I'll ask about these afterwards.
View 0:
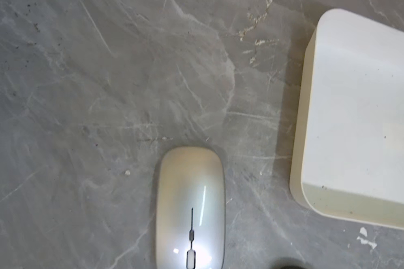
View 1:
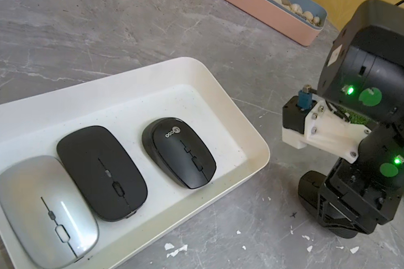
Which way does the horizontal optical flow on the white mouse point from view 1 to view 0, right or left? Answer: Right.
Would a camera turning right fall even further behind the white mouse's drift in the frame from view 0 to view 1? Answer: Yes.
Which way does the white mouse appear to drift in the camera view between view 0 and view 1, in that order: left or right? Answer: Left.
